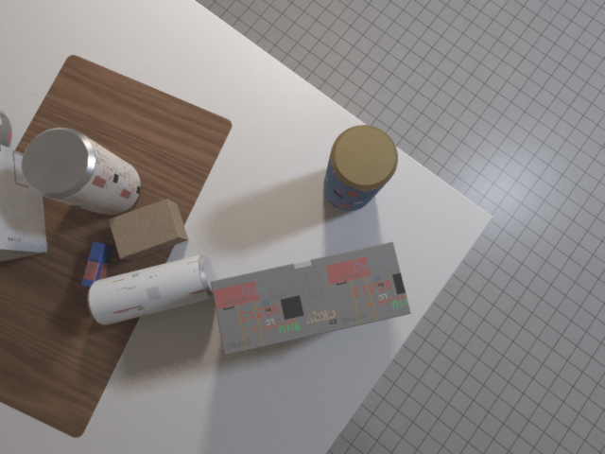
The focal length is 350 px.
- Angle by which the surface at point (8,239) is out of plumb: 0°
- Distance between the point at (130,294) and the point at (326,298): 0.219m
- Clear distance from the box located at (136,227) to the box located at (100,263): 0.018m
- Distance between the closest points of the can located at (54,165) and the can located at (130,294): 0.079m
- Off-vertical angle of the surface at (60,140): 90°
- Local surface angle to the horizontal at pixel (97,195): 90°
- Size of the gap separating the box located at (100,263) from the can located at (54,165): 0.036m
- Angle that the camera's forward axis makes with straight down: 8°
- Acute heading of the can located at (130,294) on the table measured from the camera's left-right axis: 14°
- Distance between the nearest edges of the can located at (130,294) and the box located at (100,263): 0.005m
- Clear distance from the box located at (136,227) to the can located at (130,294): 0.018m
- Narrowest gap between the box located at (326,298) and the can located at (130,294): 0.018m
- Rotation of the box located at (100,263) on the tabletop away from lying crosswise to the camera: 79°
